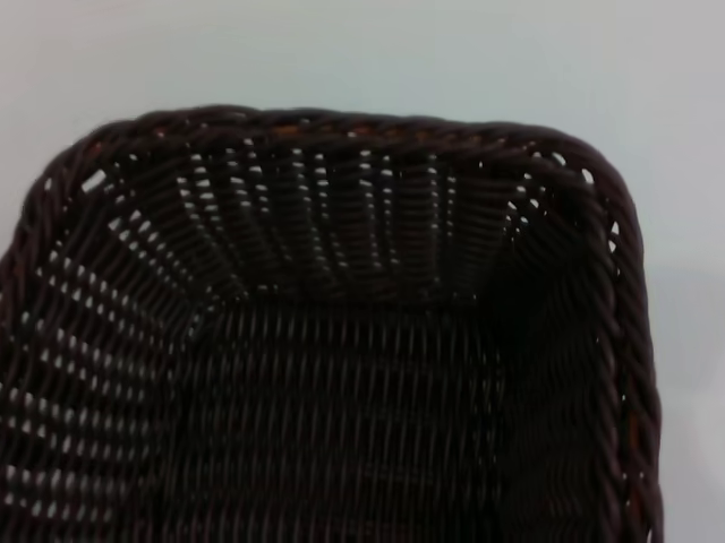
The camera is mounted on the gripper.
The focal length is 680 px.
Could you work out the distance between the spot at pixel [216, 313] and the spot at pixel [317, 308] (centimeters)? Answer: 4.9 centimeters
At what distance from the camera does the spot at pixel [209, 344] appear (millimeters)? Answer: 333 millimeters
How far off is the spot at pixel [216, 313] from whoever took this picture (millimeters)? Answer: 336 millimeters
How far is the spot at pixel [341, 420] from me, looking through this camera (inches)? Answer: 12.4 inches
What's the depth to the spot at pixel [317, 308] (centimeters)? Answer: 33.7 centimeters
